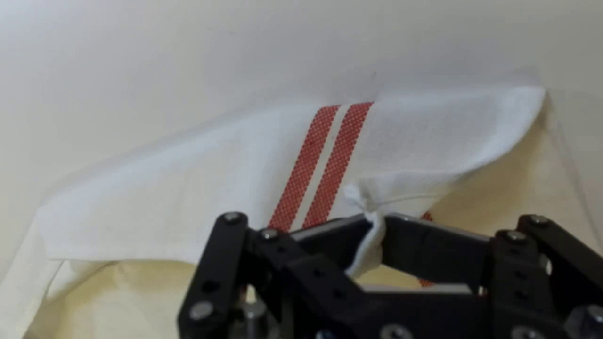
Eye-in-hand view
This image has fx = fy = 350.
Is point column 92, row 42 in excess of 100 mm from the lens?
Yep
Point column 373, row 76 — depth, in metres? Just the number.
0.18
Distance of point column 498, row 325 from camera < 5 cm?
Nope
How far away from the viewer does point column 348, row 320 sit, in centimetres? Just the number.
8
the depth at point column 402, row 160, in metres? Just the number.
0.18
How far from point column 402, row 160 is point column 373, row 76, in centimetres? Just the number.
5
